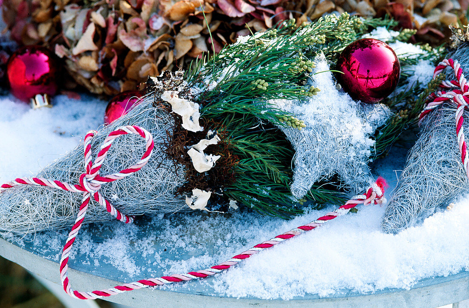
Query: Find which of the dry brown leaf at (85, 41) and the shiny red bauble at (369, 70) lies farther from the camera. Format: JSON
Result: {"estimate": "dry brown leaf"}
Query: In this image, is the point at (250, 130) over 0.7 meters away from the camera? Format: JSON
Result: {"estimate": false}
